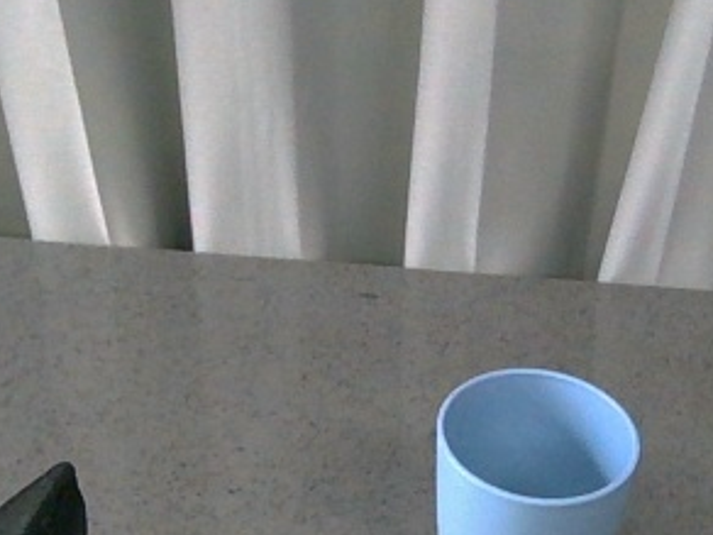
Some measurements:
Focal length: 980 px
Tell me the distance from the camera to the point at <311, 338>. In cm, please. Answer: About 61.1cm.
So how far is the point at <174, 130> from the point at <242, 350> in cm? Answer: About 18.0cm.
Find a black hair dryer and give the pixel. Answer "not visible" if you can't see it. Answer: not visible
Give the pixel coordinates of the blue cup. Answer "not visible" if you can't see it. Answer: <531, 506>
